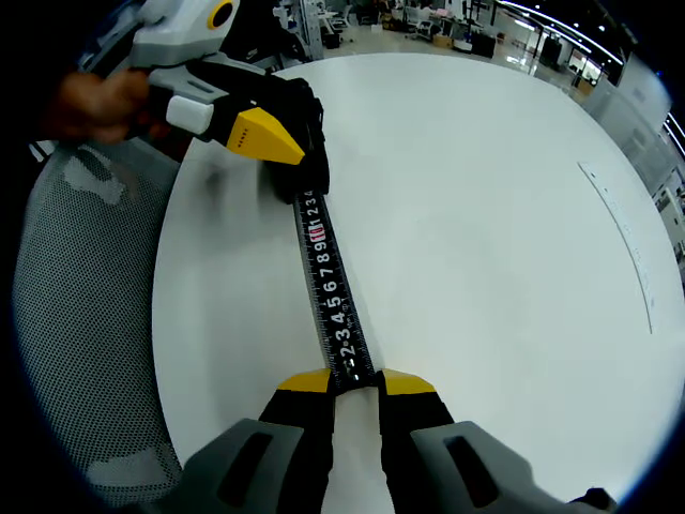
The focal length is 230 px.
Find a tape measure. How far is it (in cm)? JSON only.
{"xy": [336, 318], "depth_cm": 12.7}
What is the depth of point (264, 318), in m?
0.144
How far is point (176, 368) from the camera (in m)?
0.130
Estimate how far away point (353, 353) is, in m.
0.119
